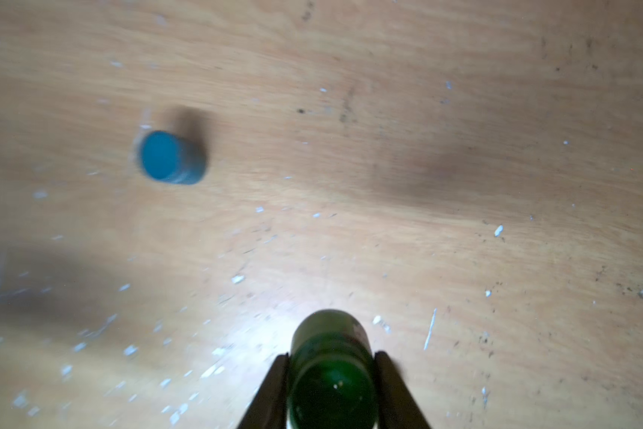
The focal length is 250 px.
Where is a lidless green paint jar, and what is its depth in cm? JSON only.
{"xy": [333, 395], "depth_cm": 7.7}
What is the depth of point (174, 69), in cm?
20.4
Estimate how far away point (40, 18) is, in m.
0.21
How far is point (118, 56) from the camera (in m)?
0.21
